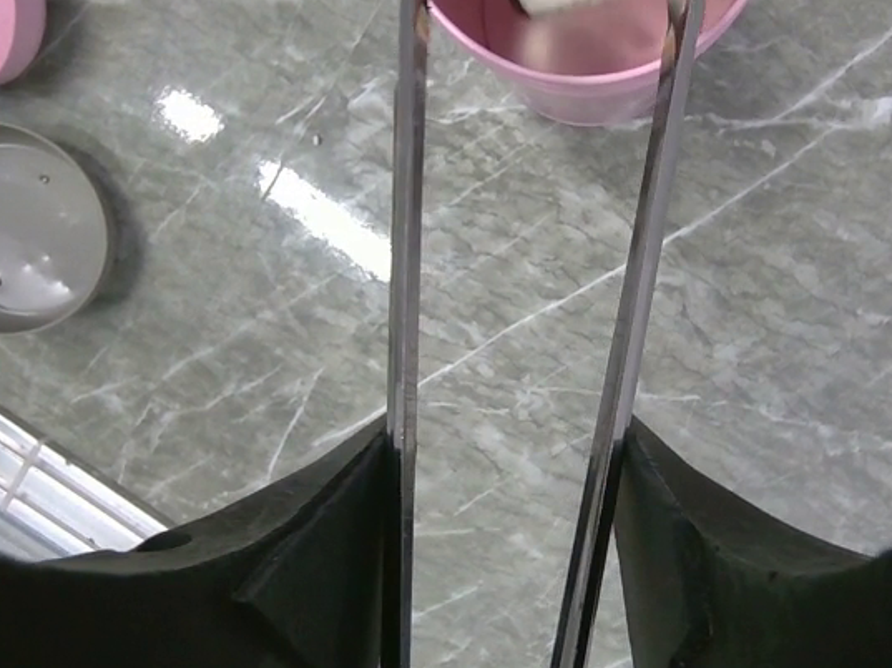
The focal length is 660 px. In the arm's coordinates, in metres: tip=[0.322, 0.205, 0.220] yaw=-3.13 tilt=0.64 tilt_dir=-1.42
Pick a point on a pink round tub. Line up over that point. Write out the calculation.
Pink round tub: pixel (562, 54)
Where the gripper would land: (564, 283)
Gap right in the picture: about -0.003 m
Gap up in the picture: about 0.114 m
Picture right, in the arm's axes = (cos(yaw), sin(yaw)) = (cos(-3.13), sin(-3.13)) = (-1.000, -0.012)
Picture up, in the arm's axes = (-sin(yaw), cos(yaw)) = (0.012, -1.000)
Move = gap right * picture right + gap up * picture up = -0.003 * (-1.000, -0.012) + 0.114 * (0.012, -1.000) = (0.004, -0.114) m
New position = tip + move = (0.322, 0.205) + (0.004, -0.114) = (0.326, 0.091) m
Distance to move = sqrt(0.004^2 + (-0.114)^2) = 0.114 m
Lined up already (within 0.02 m)? 0.114 >= 0.02, so no
